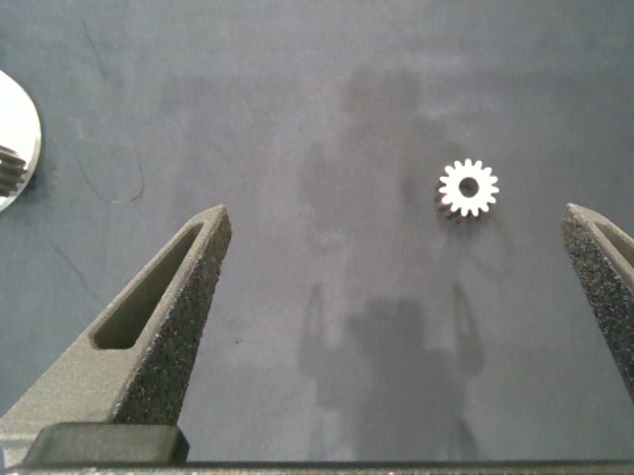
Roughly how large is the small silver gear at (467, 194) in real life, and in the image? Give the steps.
Real span ≈ 4.0 cm
Edge pixels: (465, 217), (472, 161)
Apparent span = sqrt((472 - 465)^2 + (217 - 161)^2) = 56 px
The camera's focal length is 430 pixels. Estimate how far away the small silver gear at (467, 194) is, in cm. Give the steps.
Distance from the camera = focal length * real span / apparent span = 430 * 4.0 / 56 = 30.7 cm
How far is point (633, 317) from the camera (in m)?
0.090
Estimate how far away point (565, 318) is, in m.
0.314
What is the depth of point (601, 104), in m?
0.333
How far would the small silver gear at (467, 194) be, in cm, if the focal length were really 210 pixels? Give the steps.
Distance from the camera = focal length * real span / apparent span = 210 * 4.0 / 56 = 15.0 cm
